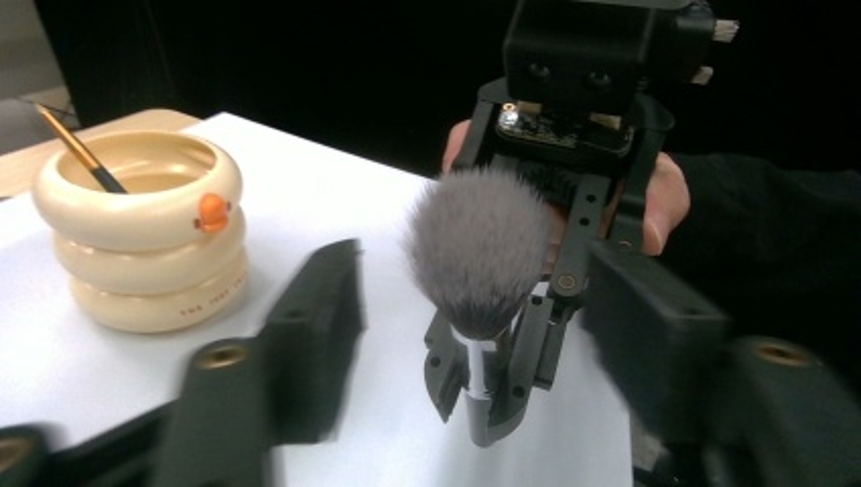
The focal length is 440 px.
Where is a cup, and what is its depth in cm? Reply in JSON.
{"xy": [147, 240], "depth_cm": 22.7}
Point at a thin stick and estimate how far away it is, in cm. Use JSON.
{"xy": [76, 147], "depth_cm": 24.2}
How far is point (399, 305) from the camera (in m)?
0.332
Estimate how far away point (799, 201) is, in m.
0.260
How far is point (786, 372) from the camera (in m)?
0.060
